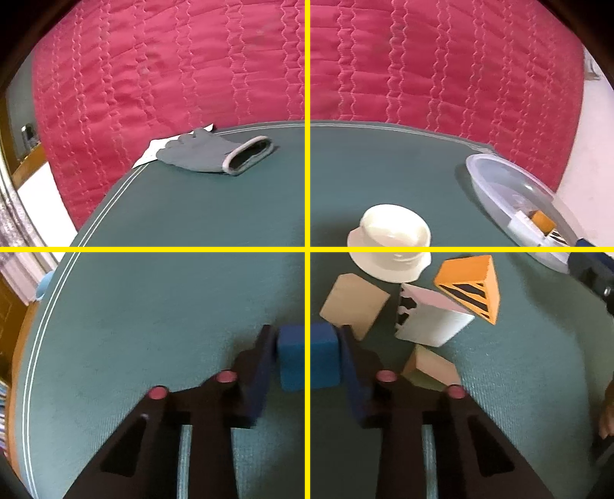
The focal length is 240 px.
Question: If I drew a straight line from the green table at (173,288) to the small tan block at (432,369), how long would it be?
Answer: 167 mm

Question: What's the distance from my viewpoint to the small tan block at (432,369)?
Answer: 94 mm

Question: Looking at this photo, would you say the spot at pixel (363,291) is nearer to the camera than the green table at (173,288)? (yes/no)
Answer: yes

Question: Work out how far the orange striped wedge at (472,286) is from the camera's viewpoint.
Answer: 123 mm

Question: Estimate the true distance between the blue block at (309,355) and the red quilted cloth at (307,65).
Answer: 454 mm

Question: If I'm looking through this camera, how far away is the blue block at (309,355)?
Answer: 100 mm

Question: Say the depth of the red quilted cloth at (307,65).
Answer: 307 mm

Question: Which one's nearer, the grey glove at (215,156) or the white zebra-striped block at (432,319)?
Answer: the white zebra-striped block

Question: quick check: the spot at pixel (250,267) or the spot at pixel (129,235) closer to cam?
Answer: the spot at pixel (250,267)

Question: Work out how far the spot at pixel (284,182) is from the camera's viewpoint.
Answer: 232 mm

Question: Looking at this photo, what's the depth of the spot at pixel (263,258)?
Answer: 164 mm

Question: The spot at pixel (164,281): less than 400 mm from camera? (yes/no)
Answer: yes

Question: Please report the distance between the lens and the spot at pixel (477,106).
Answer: 336 mm

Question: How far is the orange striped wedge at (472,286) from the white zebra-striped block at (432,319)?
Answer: 51 mm

